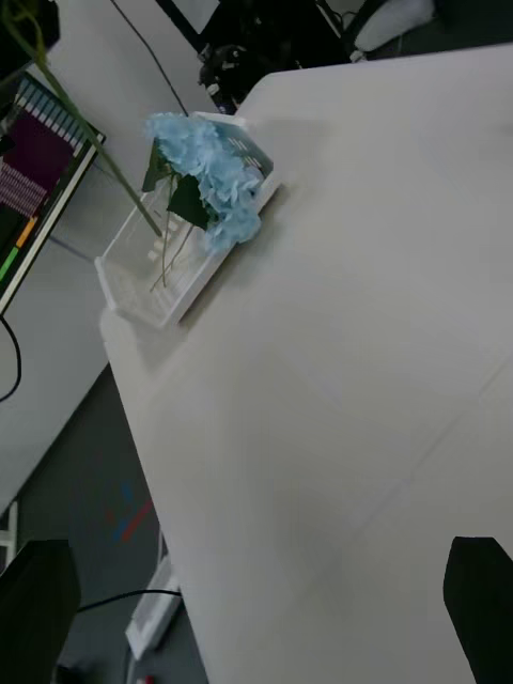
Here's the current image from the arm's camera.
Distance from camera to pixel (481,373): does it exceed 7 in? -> Yes.
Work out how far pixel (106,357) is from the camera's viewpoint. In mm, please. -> Pixel (106,357) sits about 2619 mm away.
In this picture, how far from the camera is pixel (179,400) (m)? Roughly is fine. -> Approximately 0.65 m.
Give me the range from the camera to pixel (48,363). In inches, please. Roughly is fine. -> Roughly 96 in from the viewpoint.
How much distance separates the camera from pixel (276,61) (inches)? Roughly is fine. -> Somewhere near 41 in.
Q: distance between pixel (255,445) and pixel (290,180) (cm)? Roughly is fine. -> I'd say 44 cm.
